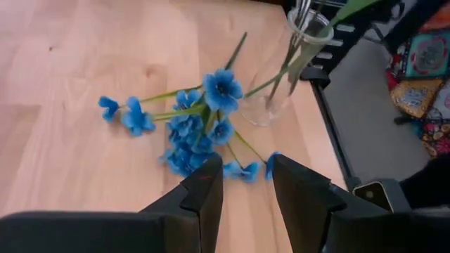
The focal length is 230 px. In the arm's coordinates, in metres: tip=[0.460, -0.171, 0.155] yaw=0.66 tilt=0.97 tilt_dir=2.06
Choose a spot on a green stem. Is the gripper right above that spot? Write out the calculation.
Green stem: at (241, 140)
Spot straight below the gripper: (201, 230)
Error right in the picture ≈ 0.044 m
Error up in the picture ≈ 0.110 m
Picture right, in the arm's axes = (cos(yaw), sin(yaw)) = (cos(0.66), sin(0.66)) = (0.790, 0.613)
Picture up, in the arm's axes = (-sin(yaw), cos(yaw)) = (-0.613, 0.790)
Move = error right × picture right + error up × picture up = 0.044 × (0.790, 0.613) + 0.110 × (-0.613, 0.790) = (-0.033, 0.114) m
Target = tip + move = (0.460, -0.171) + (-0.033, 0.114) = (0.427, -0.057) m
Length of the move = √((-0.033)² + 0.114²) = 0.119 m
Lined up (within 0.02 m)? 0.119 ≥ 0.02, so no
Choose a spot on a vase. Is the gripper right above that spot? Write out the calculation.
Vase: at (302, 41)
Spot straight below the gripper: (201, 230)
Error right in the picture ≈ 0.066 m
Error up in the picture ≈ 0.142 m
Picture right, in the arm's axes = (cos(yaw), sin(yaw)) = (cos(0.66), sin(0.66)) = (0.790, 0.613)
Picture up, in the arm's axes = (-sin(yaw), cos(yaw)) = (-0.613, 0.790)
Move = error right × picture right + error up × picture up = 0.066 × (0.790, 0.613) + 0.142 × (-0.613, 0.790) = (-0.035, 0.153) m
Target = tip + move = (0.460, -0.171) + (-0.035, 0.153) = (0.425, -0.018) m
Length of the move = √((-0.035)² + 0.153²) = 0.157 m
Lined up (within 0.02 m)? 0.157 ≥ 0.02, so no
